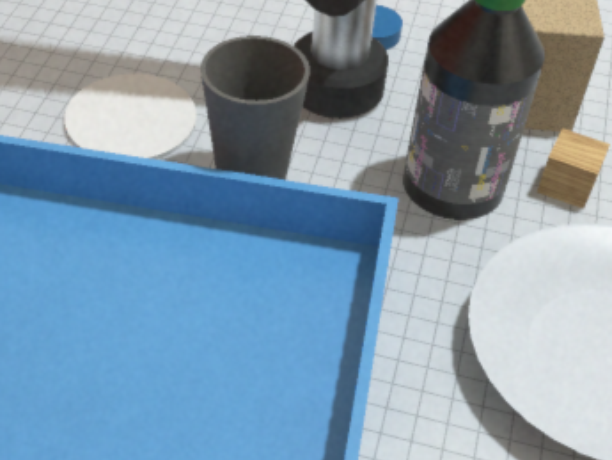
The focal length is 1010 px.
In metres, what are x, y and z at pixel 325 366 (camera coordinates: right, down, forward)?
(0.011, 0.079, 0.583)

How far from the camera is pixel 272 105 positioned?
605 millimetres

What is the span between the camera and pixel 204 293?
614 millimetres

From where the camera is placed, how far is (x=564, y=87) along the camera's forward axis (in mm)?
712

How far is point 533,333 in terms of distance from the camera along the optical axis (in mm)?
609

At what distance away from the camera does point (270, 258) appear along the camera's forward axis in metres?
0.637

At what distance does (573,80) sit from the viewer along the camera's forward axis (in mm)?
707

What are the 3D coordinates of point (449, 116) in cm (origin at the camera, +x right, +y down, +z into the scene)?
(8.6, -6.8, 61.8)

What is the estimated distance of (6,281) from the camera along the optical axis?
610 millimetres

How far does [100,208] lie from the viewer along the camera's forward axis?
65.7cm
